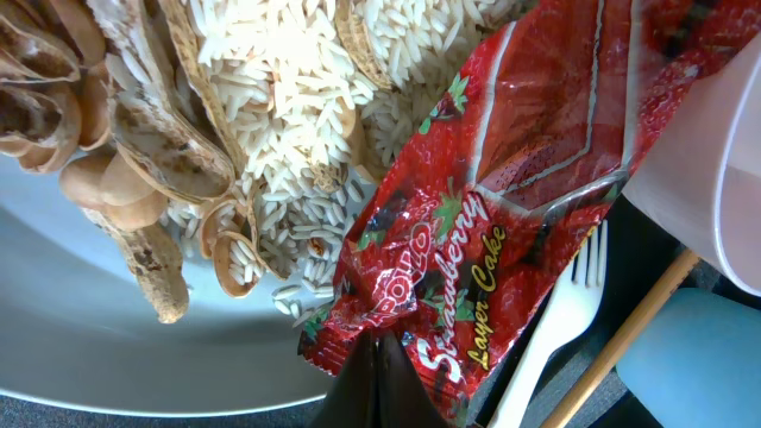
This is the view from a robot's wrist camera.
**How should I move, left or right, to get my gripper in line with the chopstick?**
Right, no doubt.

**How much reach is still needed along the approach axis to get level with the chopstick?**
Approx. 2.0 inches.

**Quick one: lateral offset from the jaws to the white cup?**
It comes to 3.0 inches right.

